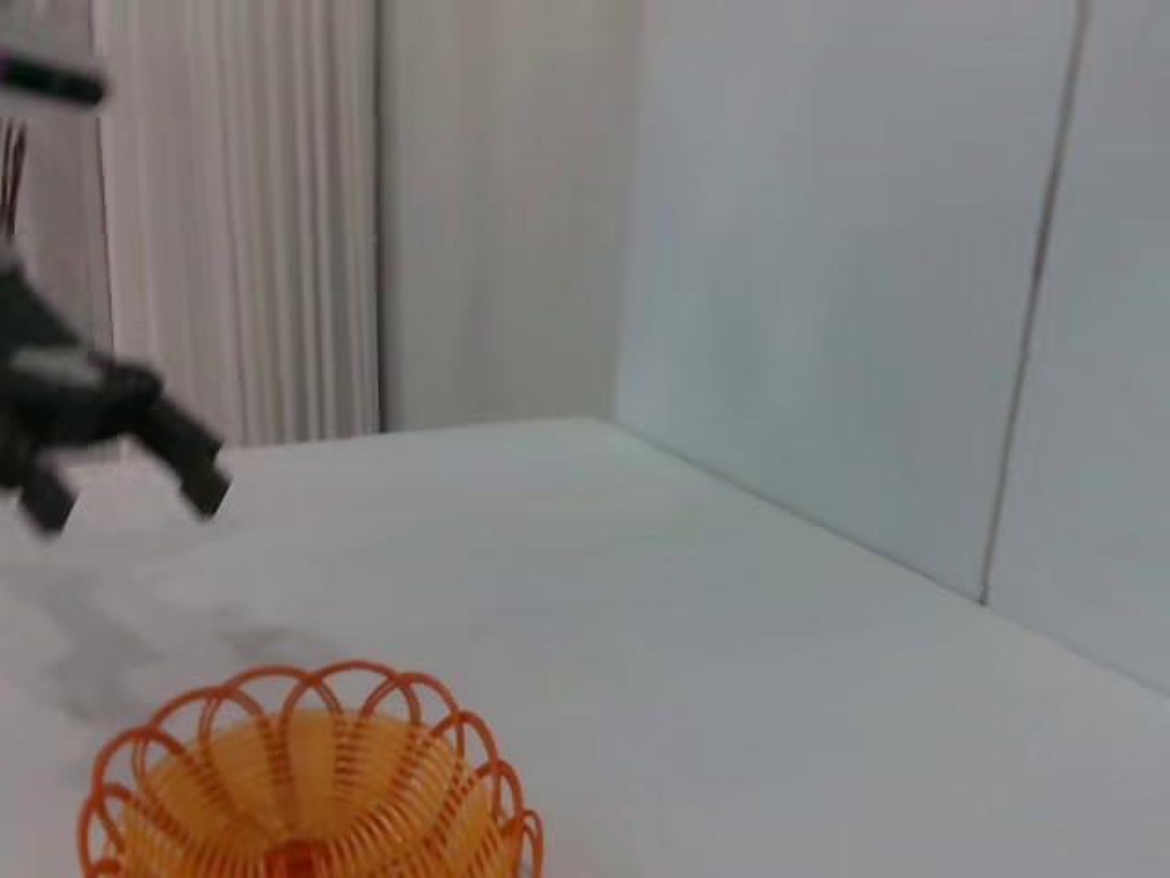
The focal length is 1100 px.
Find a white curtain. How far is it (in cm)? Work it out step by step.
Location: (240, 203)
Endpoints: (108, 223), (373, 220)
Apparent span = √((373 - 108)² + (223 - 220)²) = 265 px
True span ≈ 37.5 cm
Depth = focal length · true span / apparent span = 1100 · 37.5 / 265 = 155.7 cm
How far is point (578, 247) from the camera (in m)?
1.194
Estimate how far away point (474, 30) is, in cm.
137.9
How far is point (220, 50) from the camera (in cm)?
155.0
